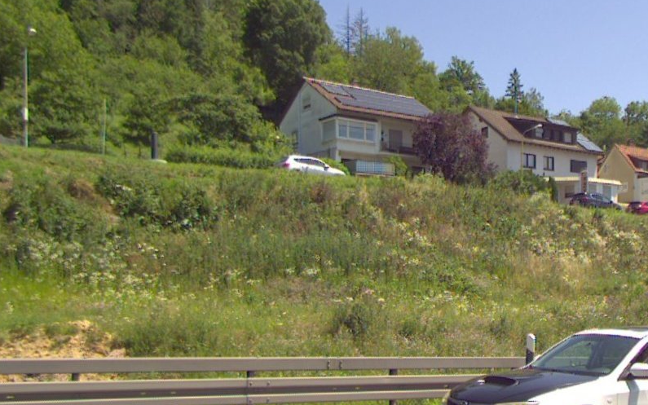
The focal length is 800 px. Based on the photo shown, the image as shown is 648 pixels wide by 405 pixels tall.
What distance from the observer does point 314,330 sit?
50.9 ft

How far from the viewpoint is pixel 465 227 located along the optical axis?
3647 cm

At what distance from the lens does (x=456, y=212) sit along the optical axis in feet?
124

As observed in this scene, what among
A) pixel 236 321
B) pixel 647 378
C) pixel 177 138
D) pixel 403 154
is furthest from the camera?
pixel 403 154

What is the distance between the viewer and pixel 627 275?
34.0 meters

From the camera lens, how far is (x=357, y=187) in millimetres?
34867

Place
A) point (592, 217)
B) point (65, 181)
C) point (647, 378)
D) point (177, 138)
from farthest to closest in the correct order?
1. point (177, 138)
2. point (592, 217)
3. point (65, 181)
4. point (647, 378)

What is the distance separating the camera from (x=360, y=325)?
16560 millimetres

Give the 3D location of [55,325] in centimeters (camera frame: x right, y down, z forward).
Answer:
(-465, 210, 1455)

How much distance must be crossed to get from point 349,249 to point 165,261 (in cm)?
669

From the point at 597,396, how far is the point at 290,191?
26.0 metres

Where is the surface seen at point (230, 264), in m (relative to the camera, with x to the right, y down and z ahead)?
(-3.09, 2.04, 27.53)

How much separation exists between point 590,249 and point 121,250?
24803mm

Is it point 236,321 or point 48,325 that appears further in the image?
point 236,321

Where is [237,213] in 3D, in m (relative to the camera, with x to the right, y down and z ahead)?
(-3.18, 0.44, 31.05)

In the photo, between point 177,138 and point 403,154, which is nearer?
point 177,138

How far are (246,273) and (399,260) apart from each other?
6.29 meters

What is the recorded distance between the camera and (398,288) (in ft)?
96.0

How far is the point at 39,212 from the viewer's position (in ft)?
92.5

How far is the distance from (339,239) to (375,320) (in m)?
13.5

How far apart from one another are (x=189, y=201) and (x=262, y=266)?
4.26 metres

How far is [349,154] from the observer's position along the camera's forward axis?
6760cm

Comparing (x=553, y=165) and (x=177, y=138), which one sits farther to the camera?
(x=553, y=165)
